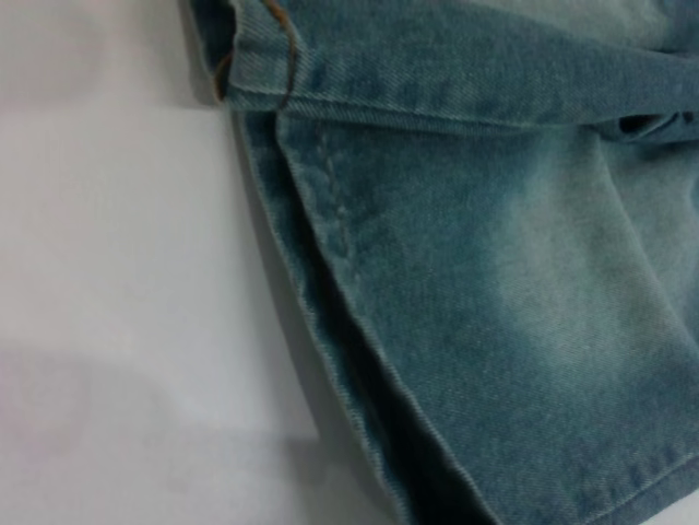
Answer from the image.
camera to the spot at pixel [143, 408] distance pls
I need it in centimetres. Round it. Reply in plain English.
That's 15cm.
camera to the spot at pixel [238, 323] distance pls
I need it in centimetres. Round it. Reply in plain English.
That's 17cm.
camera to the spot at pixel [20, 62] distance pls
I need it in centimetres. Round it. Reply in plain English.
That's 15cm.
camera to the spot at pixel [352, 187] distance pls
I need it in centimetres. Round it. Reply in plain English.
That's 19cm.
camera to the spot at pixel [163, 228] distance pls
I need it in centimetres. Round it. Reply in plain English.
That's 16cm.
camera to the spot at pixel [474, 33] distance pls
I need it in centimetres. Round it. Reply in plain English.
That's 20cm.
Give the depth of the spot at pixel [236, 327] relative to the camera. I need it in centimetres. Round it. Reply in plain English.
About 17cm from the camera.
